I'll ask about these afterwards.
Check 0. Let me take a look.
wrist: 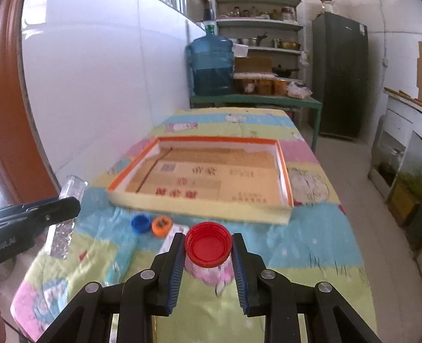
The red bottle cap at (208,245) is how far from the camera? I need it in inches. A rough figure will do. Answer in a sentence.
In camera coordinates, the red bottle cap at (208,245) has a depth of 5 inches.

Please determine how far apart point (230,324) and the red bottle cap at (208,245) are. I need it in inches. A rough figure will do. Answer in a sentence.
The Euclidean distance from point (230,324) to the red bottle cap at (208,245) measures 4 inches.

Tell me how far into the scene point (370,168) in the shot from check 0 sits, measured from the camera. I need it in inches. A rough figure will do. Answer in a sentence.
Seen from the camera, point (370,168) in the shot from check 0 lies at a depth of 45 inches.

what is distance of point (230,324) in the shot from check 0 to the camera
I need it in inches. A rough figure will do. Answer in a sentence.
Looking through the camera, point (230,324) in the shot from check 0 is about 5 inches away.

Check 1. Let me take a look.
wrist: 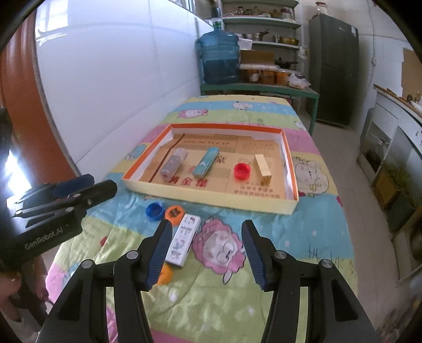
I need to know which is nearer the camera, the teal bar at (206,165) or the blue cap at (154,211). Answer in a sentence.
Comparing the teal bar at (206,165) and the blue cap at (154,211), the smaller distance from the camera belongs to the blue cap.

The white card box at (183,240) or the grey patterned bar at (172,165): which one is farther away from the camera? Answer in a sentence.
Between the white card box at (183,240) and the grey patterned bar at (172,165), the object deeper in the scene is the grey patterned bar.

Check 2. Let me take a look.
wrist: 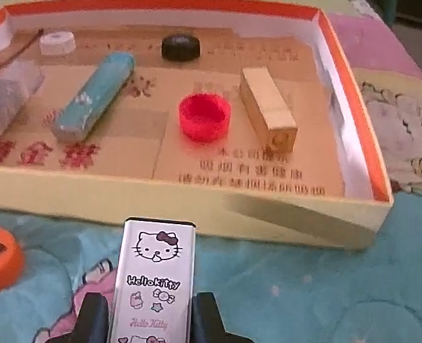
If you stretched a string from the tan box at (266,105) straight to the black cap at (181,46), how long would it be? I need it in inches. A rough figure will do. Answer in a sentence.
A straight line from the tan box at (266,105) to the black cap at (181,46) would be 4 inches long.

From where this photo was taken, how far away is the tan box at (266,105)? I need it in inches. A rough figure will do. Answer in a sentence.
The tan box at (266,105) is at a depth of 9 inches.

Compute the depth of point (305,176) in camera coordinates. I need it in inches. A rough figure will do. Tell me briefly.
The picture puts point (305,176) at a depth of 8 inches.

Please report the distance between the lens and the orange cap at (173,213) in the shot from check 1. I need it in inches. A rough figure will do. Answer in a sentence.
The camera sees the orange cap at (173,213) in the shot from check 1 at a depth of 9 inches.

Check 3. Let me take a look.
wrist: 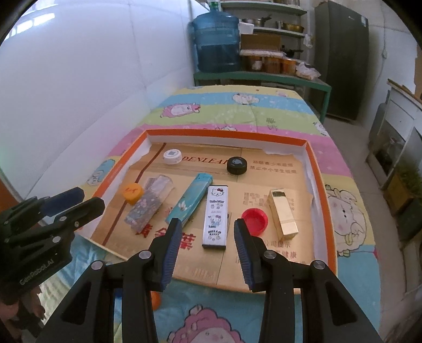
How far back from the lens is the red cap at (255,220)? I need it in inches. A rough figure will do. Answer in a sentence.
Relative to the camera, the red cap at (255,220) sits at a depth of 7 inches.

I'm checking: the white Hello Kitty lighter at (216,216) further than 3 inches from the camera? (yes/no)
yes

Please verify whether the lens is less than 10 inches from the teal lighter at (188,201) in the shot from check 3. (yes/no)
yes

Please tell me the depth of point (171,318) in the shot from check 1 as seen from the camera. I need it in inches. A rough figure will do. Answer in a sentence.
The estimated depth of point (171,318) in the shot from check 1 from the camera is 5 inches.

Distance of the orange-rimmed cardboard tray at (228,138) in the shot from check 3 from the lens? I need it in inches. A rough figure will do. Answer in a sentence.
The orange-rimmed cardboard tray at (228,138) in the shot from check 3 has a depth from the camera of 11 inches.

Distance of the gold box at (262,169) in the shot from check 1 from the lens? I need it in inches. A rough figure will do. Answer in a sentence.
Measured from the camera, the gold box at (262,169) in the shot from check 1 is 11 inches away.

